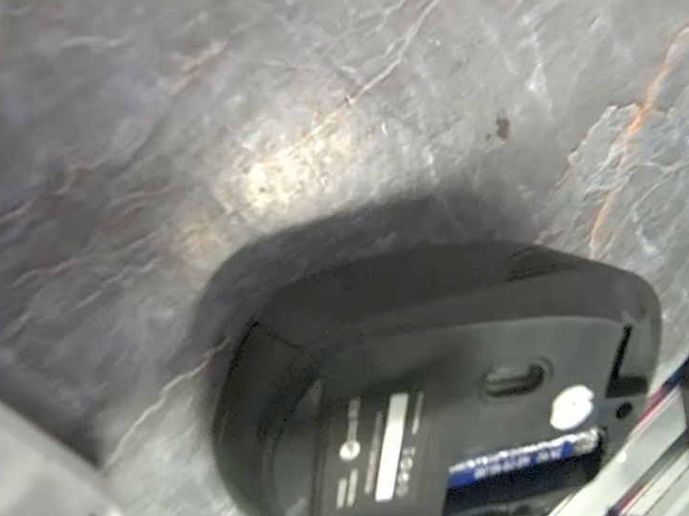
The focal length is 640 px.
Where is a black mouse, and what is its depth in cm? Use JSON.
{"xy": [431, 397], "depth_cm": 11.5}
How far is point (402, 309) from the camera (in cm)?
11.3
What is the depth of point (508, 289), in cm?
11.9
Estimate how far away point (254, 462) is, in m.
0.111
